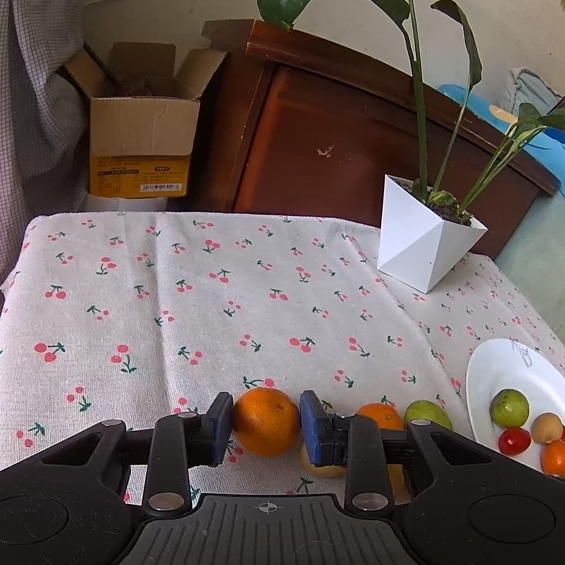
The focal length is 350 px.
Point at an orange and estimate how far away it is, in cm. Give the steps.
Pixel: (264, 416)
Edge pixels: (266, 387), (266, 456)
Size in pixels = 456 - 387 = 69 px
Real size ~ 3.1 cm
Distance from the camera = focal length * real size / size in pixels = 350 * 3.1 / 69 = 15.7 cm
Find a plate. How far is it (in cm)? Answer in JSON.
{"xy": [500, 365], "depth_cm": 25.8}
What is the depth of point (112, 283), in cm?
20.6
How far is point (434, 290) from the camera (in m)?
0.34
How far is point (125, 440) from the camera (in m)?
0.09
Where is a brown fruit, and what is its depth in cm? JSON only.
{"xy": [546, 428], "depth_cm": 20.0}
